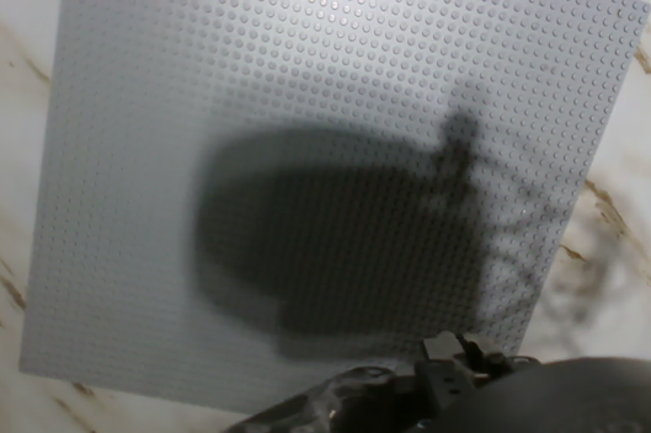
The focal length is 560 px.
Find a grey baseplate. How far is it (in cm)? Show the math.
Location: (319, 154)
Edges: (38, 206), (572, 206)
Size in the image = 572 - 38 = 534 px
True size ≈ 39.4 cm
Depth = focal length * true size / size in the image = 560 * 39.4 / 534 = 41.3 cm
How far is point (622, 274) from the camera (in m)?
0.45
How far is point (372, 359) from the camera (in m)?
0.45
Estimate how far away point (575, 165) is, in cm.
42.0
